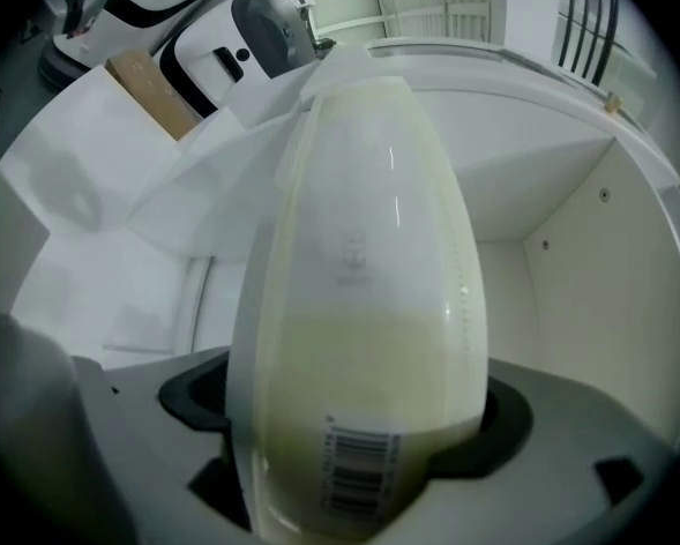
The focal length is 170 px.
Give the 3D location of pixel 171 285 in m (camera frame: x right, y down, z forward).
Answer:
(-0.485, 0.043, 0.379)

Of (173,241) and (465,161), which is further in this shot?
(173,241)

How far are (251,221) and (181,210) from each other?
0.408 feet

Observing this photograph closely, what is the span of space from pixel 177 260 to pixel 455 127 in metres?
0.648

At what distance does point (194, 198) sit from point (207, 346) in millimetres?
356

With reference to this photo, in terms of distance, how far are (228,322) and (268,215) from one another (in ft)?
1.228

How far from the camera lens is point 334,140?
101 mm

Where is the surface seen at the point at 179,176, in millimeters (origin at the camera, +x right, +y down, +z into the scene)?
(-197, -118, 148)

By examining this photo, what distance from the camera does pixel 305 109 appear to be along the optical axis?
0.111m

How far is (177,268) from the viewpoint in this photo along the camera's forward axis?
395 mm

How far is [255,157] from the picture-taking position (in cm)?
14.0

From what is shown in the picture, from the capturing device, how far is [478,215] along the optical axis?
7.60 inches

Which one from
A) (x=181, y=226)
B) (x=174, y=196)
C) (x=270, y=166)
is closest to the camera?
(x=270, y=166)

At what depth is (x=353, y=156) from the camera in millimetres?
98

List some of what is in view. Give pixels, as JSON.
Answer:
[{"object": "tray", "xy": [358, 276]}]

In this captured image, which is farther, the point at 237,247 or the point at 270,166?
the point at 237,247

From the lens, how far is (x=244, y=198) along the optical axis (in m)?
0.198

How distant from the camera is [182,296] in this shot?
40.2cm
